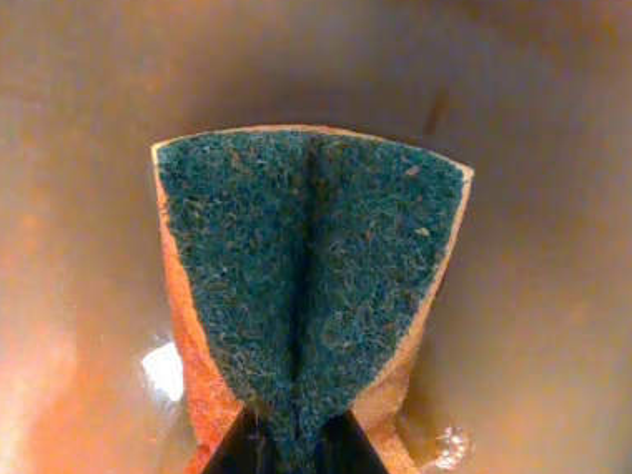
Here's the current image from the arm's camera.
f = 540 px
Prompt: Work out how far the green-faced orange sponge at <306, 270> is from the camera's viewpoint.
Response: 9.0 cm

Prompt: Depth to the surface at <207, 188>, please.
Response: 8.9 cm

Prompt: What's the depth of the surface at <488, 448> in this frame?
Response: 11.9 cm

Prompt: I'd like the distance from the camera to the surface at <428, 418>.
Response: 11.7 cm

